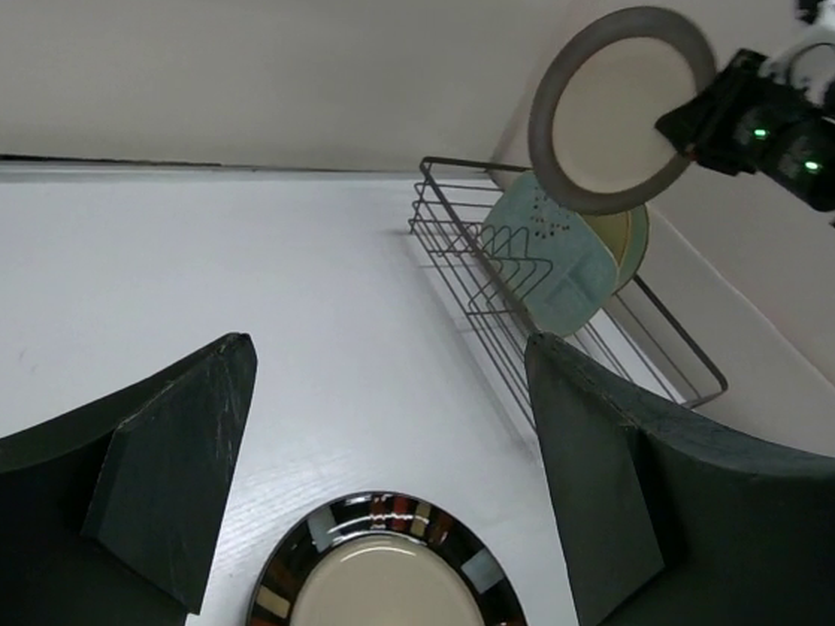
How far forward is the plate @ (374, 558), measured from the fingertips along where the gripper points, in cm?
approximately 3.6 cm
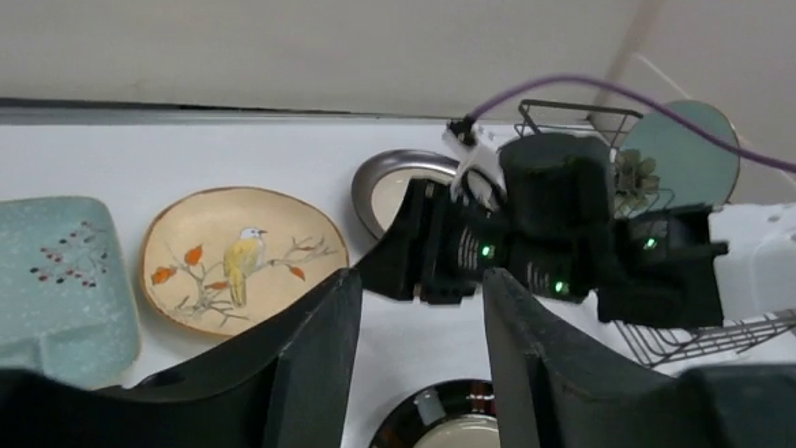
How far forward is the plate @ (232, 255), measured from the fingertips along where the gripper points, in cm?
approximately 22.9 cm
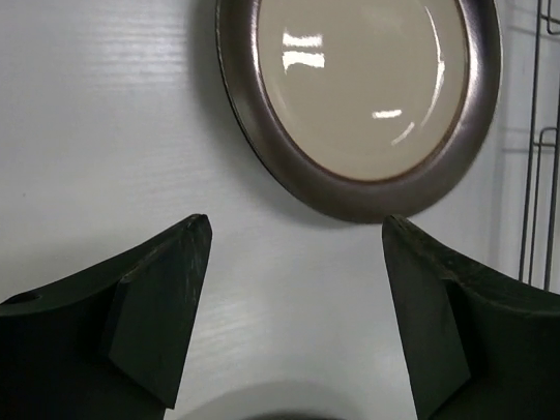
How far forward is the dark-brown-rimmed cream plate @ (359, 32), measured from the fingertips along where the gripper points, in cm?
approximately 15.8 cm
